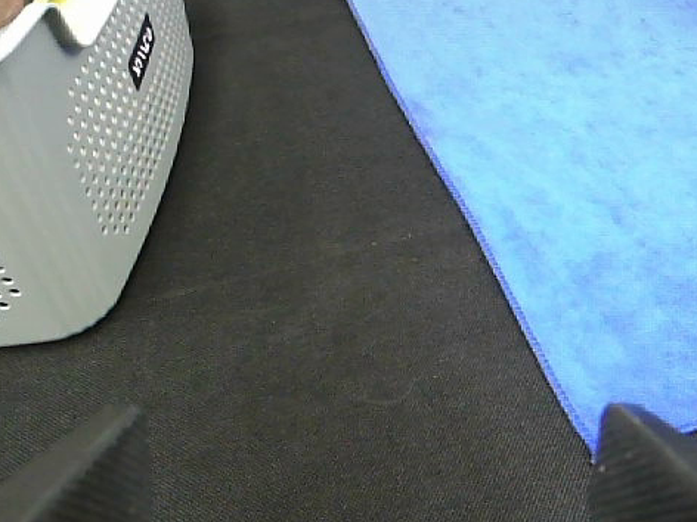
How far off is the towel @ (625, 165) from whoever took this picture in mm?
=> 522
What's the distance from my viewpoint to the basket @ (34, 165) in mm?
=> 353
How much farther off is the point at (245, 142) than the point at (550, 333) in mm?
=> 130
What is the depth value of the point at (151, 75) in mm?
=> 489
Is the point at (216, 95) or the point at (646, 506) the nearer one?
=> point at (646, 506)
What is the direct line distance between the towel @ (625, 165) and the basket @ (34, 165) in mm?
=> 387
